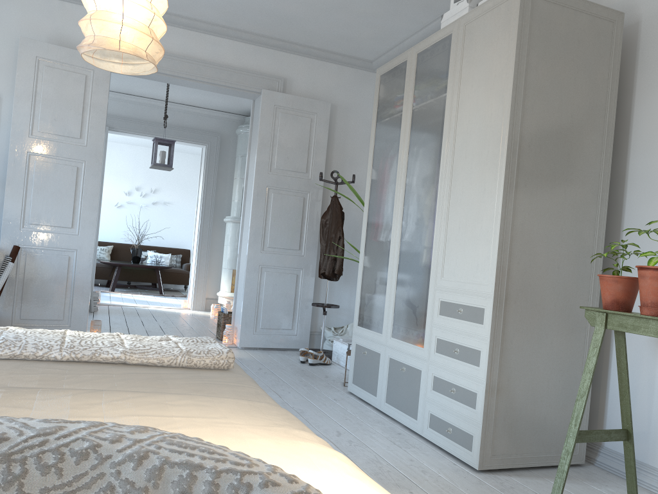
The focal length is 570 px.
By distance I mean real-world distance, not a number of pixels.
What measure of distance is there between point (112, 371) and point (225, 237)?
660cm

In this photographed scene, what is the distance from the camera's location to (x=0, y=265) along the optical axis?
170 inches

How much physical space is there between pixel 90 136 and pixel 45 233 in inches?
33.6

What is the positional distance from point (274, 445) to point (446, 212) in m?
2.16

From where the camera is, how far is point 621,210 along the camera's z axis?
110 inches

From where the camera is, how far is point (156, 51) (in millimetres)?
2329

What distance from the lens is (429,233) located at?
5085 millimetres

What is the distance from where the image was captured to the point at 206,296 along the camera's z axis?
8.09 m

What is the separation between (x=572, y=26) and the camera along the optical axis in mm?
2620

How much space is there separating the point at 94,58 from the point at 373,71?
3.61m

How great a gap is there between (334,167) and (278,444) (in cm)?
471

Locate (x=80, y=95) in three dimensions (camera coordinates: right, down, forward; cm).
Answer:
(-198, -129, 455)

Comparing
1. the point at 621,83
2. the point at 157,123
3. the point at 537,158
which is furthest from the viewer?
the point at 157,123

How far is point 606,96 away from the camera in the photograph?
2.71 metres

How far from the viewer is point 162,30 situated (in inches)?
93.2

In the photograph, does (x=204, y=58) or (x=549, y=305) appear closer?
(x=549, y=305)

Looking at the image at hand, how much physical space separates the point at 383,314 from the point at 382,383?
8.44 feet

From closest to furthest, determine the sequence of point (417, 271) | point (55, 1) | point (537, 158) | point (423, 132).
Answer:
point (537, 158) → point (55, 1) → point (417, 271) → point (423, 132)

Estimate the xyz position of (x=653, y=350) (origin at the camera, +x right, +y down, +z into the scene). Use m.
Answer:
(1.47, 0.42, 2.58)

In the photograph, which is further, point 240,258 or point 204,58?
point 240,258

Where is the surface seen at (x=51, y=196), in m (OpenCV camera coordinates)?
(-2.18, -0.48, 4.48)

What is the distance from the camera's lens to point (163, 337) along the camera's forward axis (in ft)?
5.51

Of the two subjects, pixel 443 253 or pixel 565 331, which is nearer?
pixel 565 331
